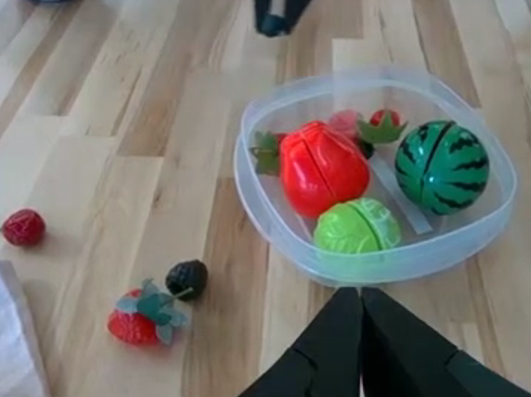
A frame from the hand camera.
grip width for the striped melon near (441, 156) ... 0.060 metres
